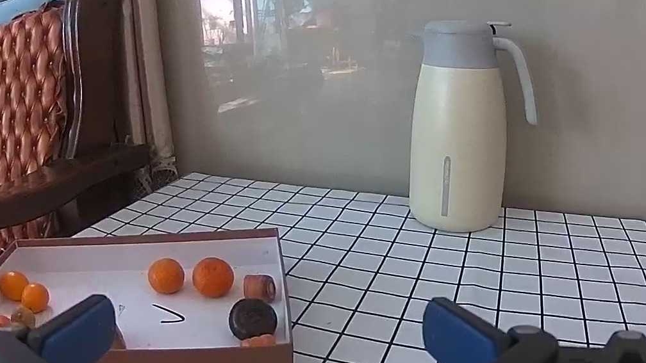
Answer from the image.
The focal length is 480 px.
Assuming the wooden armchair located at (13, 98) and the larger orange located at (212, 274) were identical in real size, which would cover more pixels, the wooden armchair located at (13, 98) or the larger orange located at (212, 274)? the larger orange
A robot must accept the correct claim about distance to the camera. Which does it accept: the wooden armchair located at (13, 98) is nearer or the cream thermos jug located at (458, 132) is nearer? the cream thermos jug is nearer
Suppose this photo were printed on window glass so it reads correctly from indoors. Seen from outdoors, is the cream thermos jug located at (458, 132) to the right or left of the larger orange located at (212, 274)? left
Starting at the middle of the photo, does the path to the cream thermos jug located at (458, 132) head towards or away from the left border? away from
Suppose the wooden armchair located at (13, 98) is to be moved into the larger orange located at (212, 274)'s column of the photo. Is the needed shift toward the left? no
